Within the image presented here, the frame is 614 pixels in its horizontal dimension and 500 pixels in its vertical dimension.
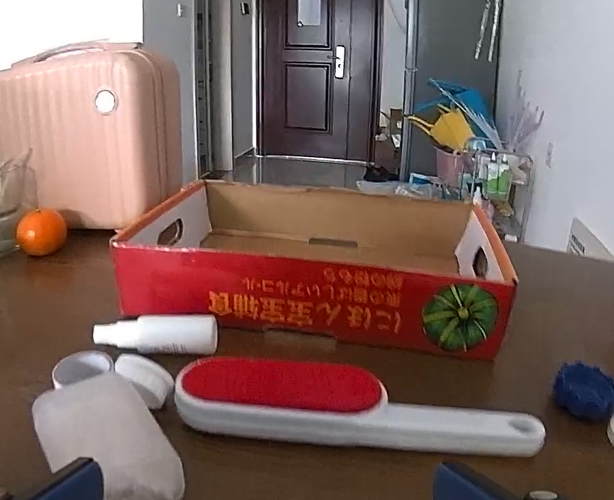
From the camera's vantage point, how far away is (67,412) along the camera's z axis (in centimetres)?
24.3

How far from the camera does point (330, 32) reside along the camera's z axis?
4.472 meters

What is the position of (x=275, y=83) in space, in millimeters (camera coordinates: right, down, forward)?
(-281, -1612, 4721)

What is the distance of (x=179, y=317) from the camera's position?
37.1 cm

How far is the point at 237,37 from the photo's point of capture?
415.7cm

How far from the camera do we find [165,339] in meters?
0.363

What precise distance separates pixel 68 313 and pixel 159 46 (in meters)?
2.816

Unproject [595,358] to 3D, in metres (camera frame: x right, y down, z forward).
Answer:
(0.261, 0.085, 0.395)

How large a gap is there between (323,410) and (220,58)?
409.6 cm

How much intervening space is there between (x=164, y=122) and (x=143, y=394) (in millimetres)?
426

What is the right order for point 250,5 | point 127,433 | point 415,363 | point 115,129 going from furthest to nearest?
point 250,5
point 115,129
point 415,363
point 127,433

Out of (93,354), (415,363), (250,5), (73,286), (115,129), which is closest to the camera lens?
(93,354)

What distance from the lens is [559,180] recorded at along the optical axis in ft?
5.381

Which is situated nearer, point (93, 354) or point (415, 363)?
point (93, 354)

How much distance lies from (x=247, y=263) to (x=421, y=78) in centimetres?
282.3

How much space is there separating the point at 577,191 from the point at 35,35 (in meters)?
2.971

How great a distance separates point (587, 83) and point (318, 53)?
3.507 m

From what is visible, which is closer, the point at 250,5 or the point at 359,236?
the point at 359,236

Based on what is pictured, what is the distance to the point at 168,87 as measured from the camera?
0.631 metres

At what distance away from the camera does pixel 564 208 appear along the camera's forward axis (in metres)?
1.570

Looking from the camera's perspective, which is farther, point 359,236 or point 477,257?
point 359,236

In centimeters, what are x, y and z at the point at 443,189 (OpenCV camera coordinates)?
(73.5, -34.3, 269.0)

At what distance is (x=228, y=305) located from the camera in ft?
1.321
